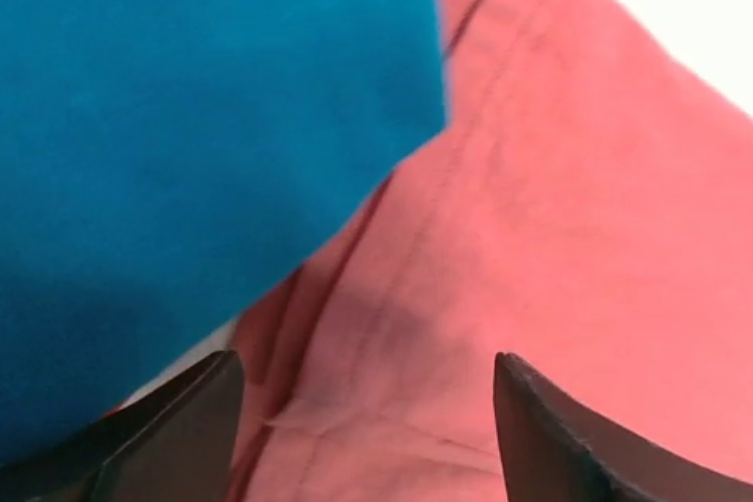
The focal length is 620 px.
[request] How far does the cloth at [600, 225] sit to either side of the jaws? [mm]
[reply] right: 73 millimeters
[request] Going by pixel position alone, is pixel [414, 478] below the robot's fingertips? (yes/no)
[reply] yes
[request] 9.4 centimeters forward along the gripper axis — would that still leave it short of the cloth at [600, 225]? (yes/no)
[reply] no
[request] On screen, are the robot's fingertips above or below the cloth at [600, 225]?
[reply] below
